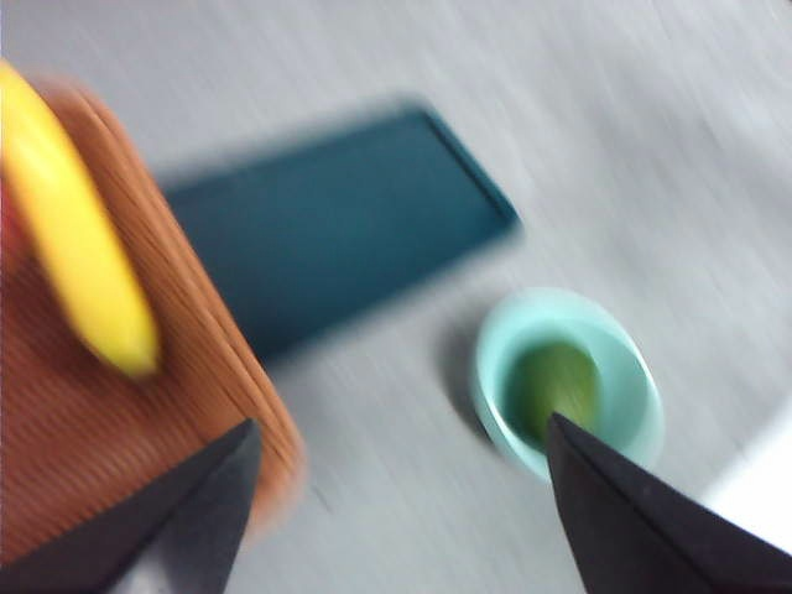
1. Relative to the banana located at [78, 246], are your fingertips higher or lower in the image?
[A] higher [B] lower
[B]
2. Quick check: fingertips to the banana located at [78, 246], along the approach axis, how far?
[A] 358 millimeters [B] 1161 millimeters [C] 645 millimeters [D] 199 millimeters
[D]
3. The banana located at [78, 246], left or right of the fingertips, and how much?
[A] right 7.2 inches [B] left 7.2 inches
[B]
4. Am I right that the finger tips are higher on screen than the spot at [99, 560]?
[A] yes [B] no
[A]
